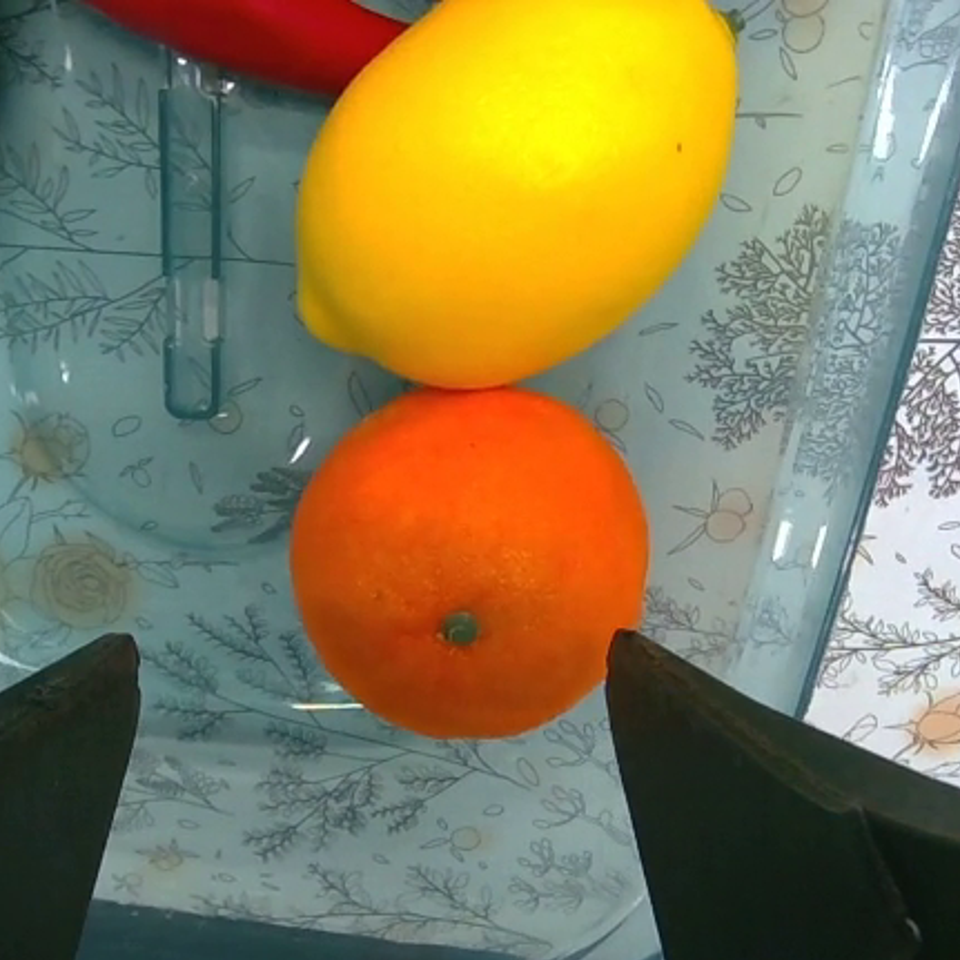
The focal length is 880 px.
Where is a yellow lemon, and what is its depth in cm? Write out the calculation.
Location: (515, 172)
Edge pixels: (299, 193), (716, 193)
Size in the image = 716 - 299 = 417 px
Actual size ≈ 7.3 cm
Distance = focal length * actual size / size in the image = 880 * 7.3 / 417 = 15.4 cm
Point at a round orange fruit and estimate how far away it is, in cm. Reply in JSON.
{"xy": [471, 551], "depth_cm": 15.5}
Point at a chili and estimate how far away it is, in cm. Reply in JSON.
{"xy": [306, 45], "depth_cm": 16.4}
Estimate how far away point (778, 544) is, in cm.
22.9
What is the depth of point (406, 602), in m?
0.158
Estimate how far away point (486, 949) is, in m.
0.285
